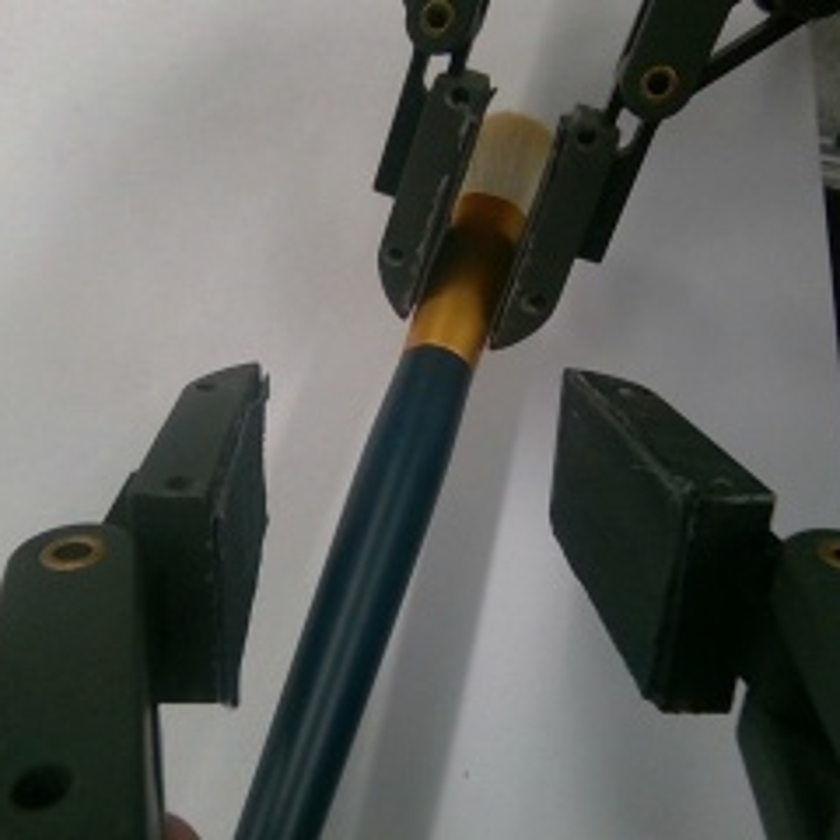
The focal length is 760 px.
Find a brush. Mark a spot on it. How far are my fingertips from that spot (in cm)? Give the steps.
Where the fingertips would meet: pixel (403, 433), depth: about 11.2 cm
Brush: pixel (414, 428), depth: about 10.1 cm
Ahead = object depth - fingertip depth = 10.1 - 11.2 = -1.1 cm
Right of the fingertips: about 0.1 cm
Down from the fingertips: about -0.1 cm
Straight-line distance = sqrt(ahead^2 + right^2 + down^2) = sqrt((-1.1)^2 + 0.1^2 + (-0.1)^2) = 1.1 cm
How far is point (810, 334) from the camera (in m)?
0.18
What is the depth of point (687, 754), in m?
0.14
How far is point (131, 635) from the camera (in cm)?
6.2
